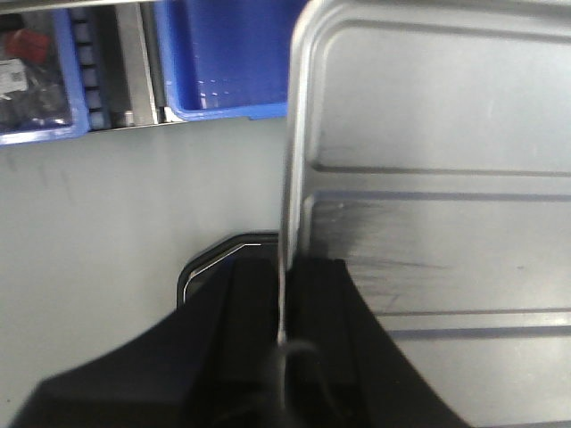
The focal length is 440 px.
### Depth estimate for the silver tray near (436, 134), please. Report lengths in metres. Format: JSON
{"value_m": 0.130}

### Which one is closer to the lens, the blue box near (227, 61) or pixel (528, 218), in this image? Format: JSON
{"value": "pixel (528, 218)"}

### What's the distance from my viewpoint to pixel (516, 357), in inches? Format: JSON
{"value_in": 6.0}

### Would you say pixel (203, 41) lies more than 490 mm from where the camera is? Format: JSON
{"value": true}

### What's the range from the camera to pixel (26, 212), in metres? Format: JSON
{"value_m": 1.034}

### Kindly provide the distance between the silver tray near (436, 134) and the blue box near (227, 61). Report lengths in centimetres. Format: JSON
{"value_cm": 68.8}

